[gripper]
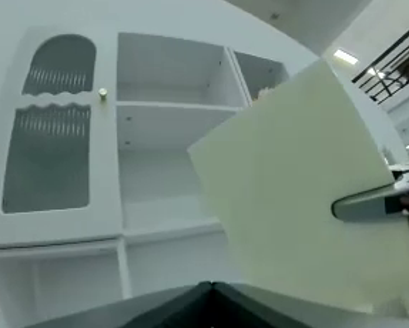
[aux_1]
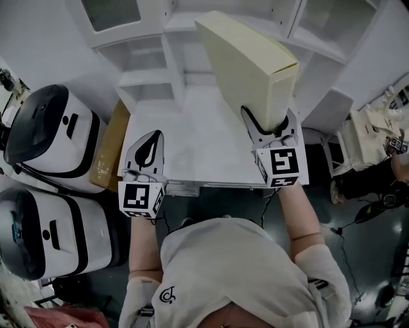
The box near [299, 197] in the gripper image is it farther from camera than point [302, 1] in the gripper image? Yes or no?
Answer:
no
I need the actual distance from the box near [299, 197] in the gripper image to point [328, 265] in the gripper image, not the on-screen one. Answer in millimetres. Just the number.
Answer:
101
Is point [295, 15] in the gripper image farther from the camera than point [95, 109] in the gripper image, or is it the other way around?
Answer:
point [295, 15] in the gripper image
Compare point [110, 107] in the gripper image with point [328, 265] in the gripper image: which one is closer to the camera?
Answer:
point [328, 265] in the gripper image
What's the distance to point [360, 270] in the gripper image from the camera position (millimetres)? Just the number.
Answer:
218
